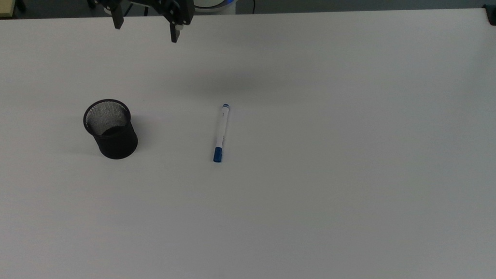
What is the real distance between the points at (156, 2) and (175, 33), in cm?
6.3
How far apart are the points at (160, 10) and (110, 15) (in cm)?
9.9
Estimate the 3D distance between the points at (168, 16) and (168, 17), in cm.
0.1
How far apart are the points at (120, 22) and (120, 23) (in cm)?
0.5
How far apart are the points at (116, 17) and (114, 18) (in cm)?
0.4
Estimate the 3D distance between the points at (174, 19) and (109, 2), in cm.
9.9
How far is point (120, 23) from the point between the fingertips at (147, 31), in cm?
4.3
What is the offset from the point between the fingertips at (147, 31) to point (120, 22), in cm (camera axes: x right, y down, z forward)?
-4.1, -1.4, 0.1
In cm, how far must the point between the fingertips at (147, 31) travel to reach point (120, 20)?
4.4
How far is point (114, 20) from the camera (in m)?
0.66
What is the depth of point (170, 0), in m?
0.62
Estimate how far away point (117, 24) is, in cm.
66.8
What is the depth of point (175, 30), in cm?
65.1
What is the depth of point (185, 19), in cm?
62.0
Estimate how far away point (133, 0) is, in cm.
61.8
